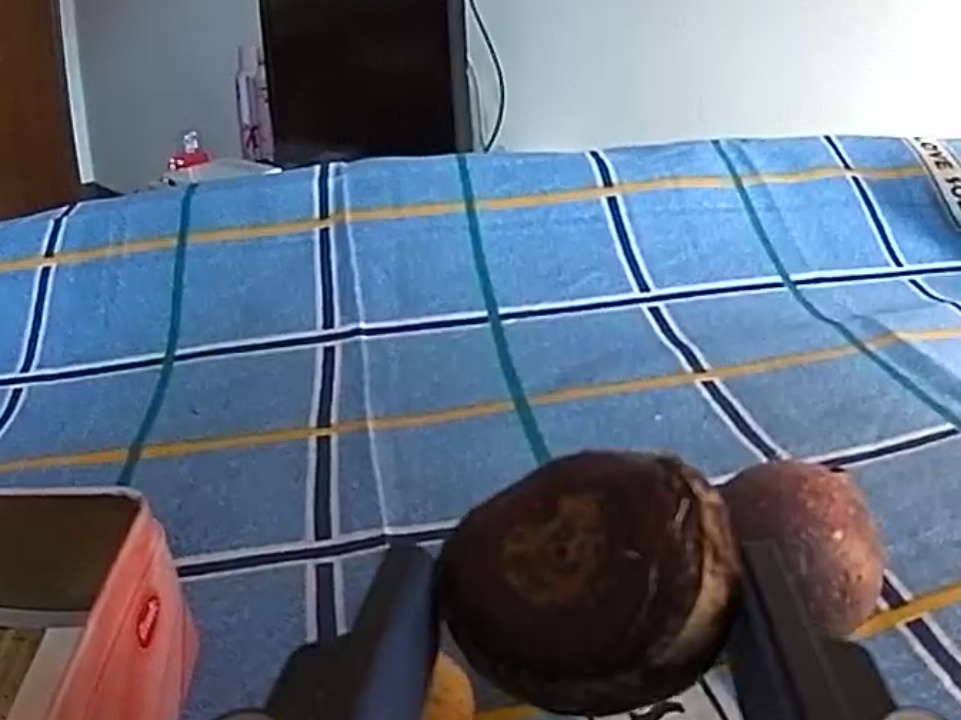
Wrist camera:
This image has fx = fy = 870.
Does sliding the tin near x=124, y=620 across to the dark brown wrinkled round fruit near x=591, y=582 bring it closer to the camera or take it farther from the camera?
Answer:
closer
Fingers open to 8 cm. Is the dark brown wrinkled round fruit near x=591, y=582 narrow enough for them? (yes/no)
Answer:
yes
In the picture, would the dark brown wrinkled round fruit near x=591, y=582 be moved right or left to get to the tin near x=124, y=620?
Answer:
left
